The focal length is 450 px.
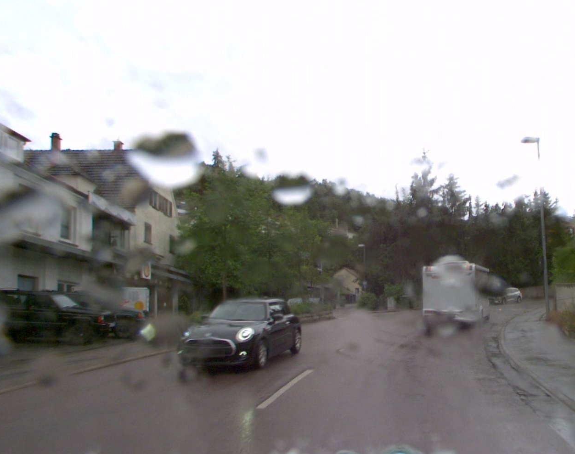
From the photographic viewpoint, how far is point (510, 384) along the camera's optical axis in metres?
6.66

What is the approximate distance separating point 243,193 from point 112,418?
12884 mm

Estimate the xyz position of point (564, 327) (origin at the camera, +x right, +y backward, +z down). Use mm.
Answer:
(8944, -12743, 3137)

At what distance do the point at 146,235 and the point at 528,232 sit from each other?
3837 centimetres

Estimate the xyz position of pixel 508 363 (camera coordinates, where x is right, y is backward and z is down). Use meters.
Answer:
(4.81, -8.73, 2.90)

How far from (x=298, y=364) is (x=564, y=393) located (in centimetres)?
527

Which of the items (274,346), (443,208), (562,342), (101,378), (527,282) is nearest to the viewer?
(101,378)

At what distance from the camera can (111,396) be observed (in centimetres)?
704

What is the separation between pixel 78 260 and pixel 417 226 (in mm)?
25857

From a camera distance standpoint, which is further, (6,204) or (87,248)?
(87,248)

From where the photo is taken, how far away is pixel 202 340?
871cm

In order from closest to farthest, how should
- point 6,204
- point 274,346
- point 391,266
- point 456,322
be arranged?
1. point 274,346
2. point 456,322
3. point 6,204
4. point 391,266

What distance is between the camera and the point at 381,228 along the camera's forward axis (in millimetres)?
56670

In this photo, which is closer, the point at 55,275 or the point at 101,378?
the point at 101,378

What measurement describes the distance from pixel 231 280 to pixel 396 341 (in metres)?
22.4

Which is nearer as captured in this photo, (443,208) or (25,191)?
(25,191)

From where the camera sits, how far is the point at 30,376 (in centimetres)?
874

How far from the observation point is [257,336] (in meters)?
8.82

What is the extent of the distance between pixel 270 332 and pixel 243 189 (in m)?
9.04

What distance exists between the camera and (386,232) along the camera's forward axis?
58501 millimetres

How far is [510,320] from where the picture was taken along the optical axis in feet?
61.0

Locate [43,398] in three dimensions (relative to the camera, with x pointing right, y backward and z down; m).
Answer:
(-3.50, -7.11, 2.54)

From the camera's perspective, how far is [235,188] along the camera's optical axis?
1702cm
